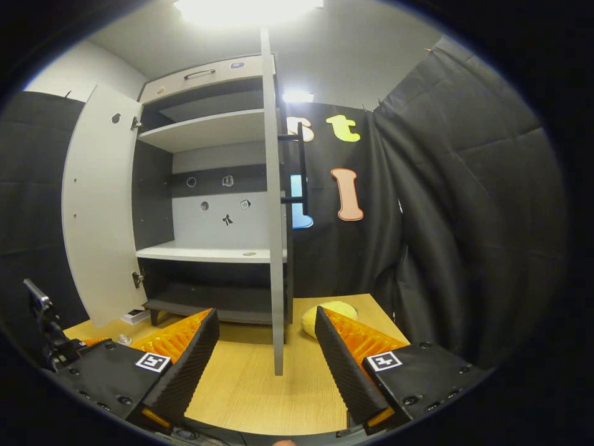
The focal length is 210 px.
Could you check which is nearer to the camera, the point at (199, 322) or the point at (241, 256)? the point at (199, 322)
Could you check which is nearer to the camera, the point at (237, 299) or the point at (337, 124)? the point at (237, 299)
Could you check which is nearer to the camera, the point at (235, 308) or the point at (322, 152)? the point at (235, 308)
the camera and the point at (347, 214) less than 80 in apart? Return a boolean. true
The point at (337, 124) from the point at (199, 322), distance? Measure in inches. 52.6 in
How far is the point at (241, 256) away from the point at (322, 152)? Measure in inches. 32.0 in
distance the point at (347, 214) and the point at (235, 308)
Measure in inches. 27.9 in
